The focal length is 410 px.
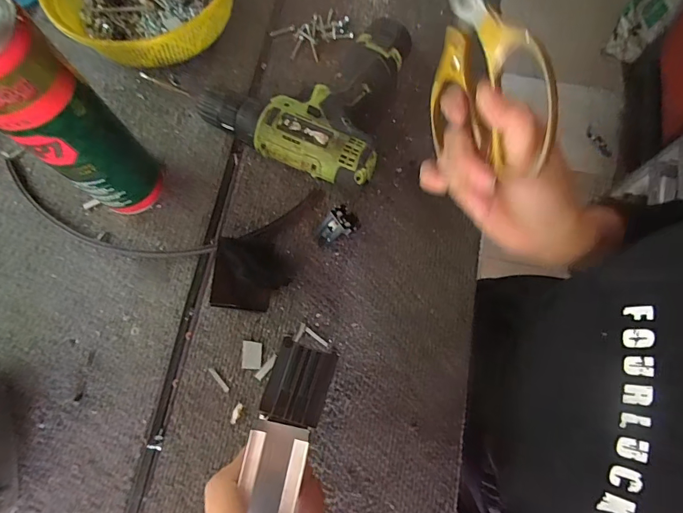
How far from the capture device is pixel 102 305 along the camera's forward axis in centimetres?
37.4

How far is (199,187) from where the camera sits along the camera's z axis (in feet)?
1.344

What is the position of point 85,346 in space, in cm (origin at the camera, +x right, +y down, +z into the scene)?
(-22.9, 8.1, 36.3)

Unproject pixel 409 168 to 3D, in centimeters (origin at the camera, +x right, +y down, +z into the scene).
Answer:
(7.2, -9.3, 42.7)

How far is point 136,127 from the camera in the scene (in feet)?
1.408

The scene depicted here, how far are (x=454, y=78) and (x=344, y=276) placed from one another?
0.657 ft

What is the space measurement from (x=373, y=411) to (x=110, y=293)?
10.44 inches

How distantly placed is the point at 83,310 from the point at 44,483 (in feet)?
0.464

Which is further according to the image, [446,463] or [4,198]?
[4,198]

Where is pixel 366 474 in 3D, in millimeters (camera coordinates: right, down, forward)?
(21, 184, 342)

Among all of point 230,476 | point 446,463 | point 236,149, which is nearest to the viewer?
point 230,476

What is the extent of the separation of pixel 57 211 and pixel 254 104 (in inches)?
8.78

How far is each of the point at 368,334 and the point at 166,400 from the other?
187 mm

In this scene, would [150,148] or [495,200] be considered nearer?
[495,200]

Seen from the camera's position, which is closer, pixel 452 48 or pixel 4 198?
pixel 452 48

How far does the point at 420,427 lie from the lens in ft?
1.160

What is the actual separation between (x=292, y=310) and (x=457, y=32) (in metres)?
0.257

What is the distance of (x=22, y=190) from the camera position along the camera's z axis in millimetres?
403

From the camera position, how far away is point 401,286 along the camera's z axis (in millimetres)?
390

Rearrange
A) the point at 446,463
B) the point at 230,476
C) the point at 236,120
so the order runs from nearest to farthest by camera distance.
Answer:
the point at 230,476, the point at 446,463, the point at 236,120

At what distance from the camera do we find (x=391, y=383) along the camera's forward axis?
36.4 cm

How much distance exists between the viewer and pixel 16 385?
0.352 meters

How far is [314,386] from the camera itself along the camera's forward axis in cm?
23.9
